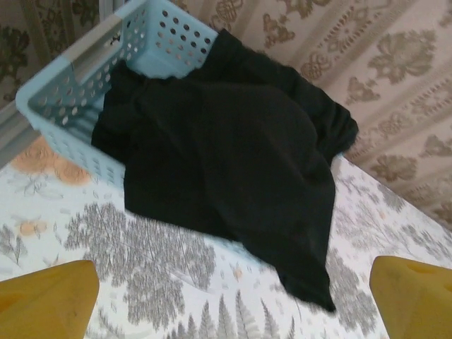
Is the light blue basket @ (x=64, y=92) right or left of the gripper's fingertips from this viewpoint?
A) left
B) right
A)
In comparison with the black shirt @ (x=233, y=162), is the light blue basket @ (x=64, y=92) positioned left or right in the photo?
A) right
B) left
B)
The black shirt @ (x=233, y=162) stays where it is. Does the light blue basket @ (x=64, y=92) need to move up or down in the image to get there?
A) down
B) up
A)
